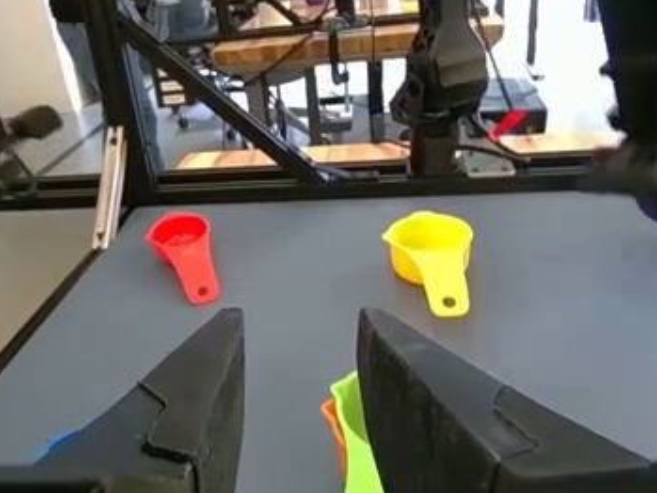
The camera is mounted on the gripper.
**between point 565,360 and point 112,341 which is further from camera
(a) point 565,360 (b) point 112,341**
b

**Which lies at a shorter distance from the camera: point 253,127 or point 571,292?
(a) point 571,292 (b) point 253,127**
a

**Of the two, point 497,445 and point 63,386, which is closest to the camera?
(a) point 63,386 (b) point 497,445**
b

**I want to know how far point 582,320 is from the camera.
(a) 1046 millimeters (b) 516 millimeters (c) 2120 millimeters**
b

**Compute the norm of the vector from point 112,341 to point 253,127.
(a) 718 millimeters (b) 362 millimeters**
b

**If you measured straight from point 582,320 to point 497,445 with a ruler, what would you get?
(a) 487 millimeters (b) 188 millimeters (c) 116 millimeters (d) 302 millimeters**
a

